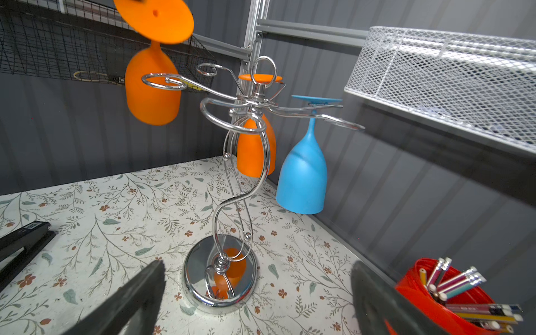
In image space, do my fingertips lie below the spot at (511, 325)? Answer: No.
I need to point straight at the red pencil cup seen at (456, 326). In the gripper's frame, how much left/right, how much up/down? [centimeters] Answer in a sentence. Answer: The alignment correction needed for the red pencil cup seen at (456, 326) in the gripper's own frame is 24.9 centimeters right and 18.6 centimeters down.
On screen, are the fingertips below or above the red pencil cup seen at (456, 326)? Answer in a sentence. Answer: The fingertips appear above the red pencil cup seen at (456, 326) in the photo.
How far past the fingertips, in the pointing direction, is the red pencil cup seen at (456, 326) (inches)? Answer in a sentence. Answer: The along-axis distance from the fingertips to the red pencil cup seen at (456, 326) works out to 2.3 inches.
